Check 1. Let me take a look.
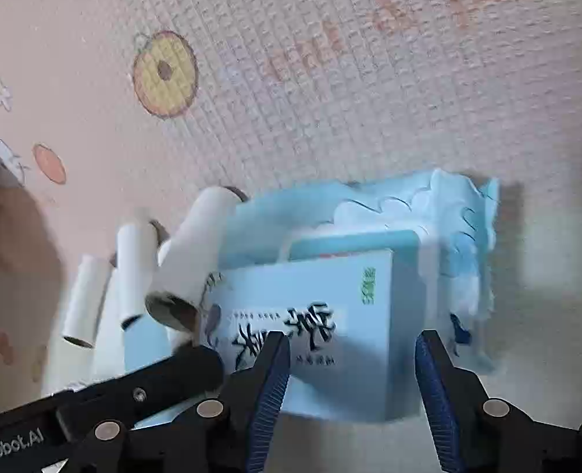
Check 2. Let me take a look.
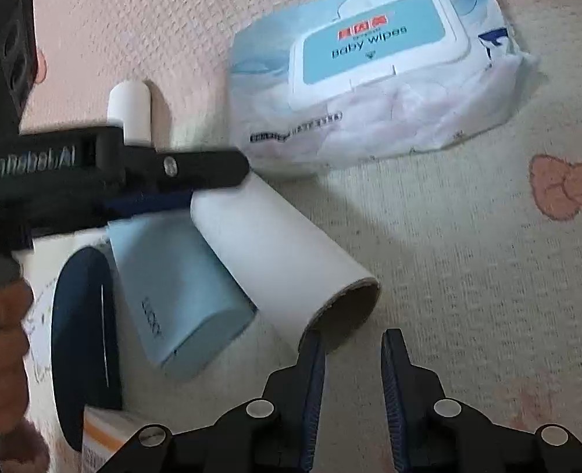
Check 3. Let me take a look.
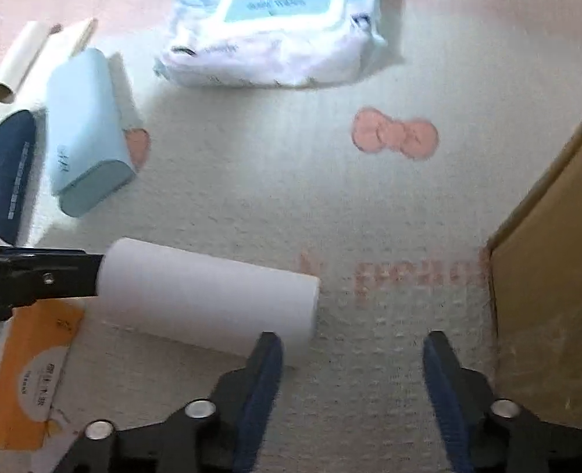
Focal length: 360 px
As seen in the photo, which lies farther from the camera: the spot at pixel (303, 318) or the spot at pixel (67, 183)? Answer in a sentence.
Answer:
The spot at pixel (67, 183) sits farther back.
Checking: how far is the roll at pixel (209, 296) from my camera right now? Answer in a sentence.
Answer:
Its depth is about 15.1 cm.
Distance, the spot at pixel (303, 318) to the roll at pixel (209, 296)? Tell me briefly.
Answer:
Straight line: 4.2 cm.
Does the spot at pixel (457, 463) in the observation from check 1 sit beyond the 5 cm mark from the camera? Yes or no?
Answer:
yes
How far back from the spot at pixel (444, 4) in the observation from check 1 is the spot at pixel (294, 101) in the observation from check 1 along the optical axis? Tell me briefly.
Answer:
About 7.3 cm further away.
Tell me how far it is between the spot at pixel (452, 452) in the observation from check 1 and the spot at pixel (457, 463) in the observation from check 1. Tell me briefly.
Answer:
~0.5 cm
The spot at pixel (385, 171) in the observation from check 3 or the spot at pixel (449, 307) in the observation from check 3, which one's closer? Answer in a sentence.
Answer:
The nearer one is the spot at pixel (449, 307) in the observation from check 3.
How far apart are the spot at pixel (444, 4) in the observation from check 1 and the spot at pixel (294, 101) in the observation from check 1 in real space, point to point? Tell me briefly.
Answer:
Estimated: 10.3 cm.
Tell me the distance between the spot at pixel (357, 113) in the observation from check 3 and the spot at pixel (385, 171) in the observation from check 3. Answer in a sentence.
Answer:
My estimate is 4.7 cm.
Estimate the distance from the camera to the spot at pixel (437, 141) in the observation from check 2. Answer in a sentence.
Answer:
It's 16.7 cm away.
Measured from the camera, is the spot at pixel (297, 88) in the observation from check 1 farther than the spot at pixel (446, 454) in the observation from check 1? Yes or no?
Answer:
yes
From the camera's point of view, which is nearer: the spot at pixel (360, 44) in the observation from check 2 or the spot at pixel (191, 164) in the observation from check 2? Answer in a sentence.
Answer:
The spot at pixel (191, 164) in the observation from check 2 is in front.
